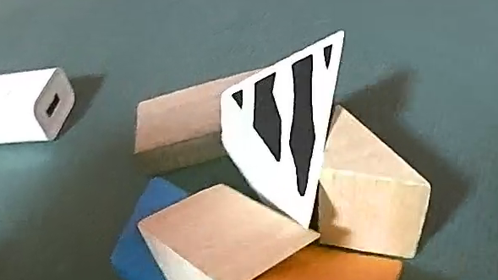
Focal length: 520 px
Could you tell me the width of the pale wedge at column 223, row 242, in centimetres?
3.2 cm

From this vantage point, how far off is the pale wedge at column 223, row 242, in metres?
0.122 m

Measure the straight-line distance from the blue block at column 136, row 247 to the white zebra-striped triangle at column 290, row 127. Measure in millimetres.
51 mm

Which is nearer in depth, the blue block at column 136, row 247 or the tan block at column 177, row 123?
the blue block

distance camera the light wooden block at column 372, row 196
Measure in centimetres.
13.0 cm

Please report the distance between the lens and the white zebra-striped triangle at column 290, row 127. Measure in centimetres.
14.0 cm

